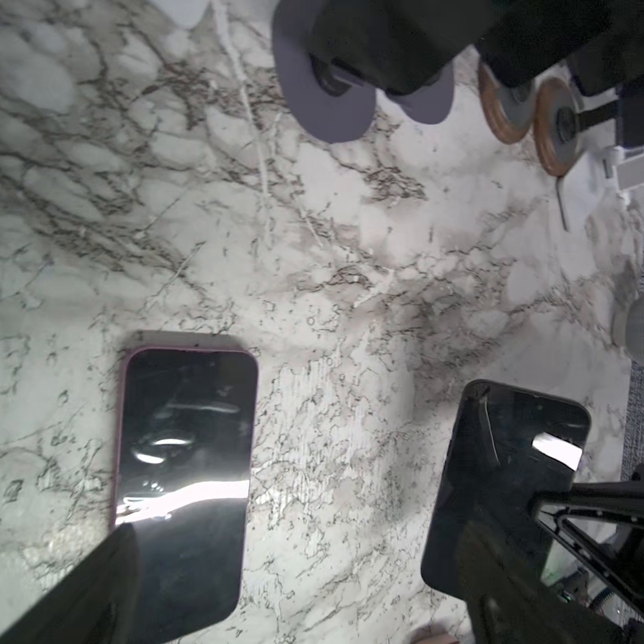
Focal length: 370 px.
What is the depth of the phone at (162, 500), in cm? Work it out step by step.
True size ≈ 7.1 cm
Edge pixels: (114, 497), (246, 506)
Size in the image = sqrt((246 - 114)^2 + (506 - 497)^2) = 132 px
Distance = focal length * true size / size in the image = 370 * 7.1 / 132 = 19.9 cm
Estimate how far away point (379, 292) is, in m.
0.27
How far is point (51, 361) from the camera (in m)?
0.16
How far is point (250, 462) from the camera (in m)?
0.22
